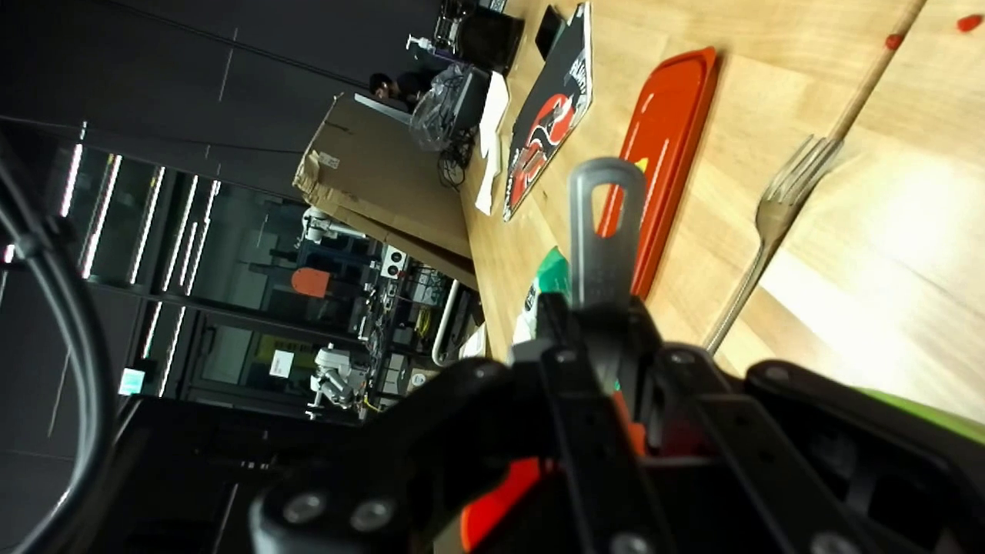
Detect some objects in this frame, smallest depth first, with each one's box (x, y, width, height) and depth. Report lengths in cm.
metal fork: [706, 135, 136, 220], 34.2 cm
orange plastic object: [597, 47, 120, 252], 49.2 cm
green plastic object: [513, 246, 58, 98], 59.2 cm
white paper: [475, 72, 34, 143], 122.4 cm
cardboard box: [294, 94, 177, 165], 124.5 cm
clear plastic bag: [409, 64, 59, 88], 149.4 cm
orange plastic object: [291, 268, 39, 30], 489.9 cm
white paper: [269, 350, 26, 29], 499.8 cm

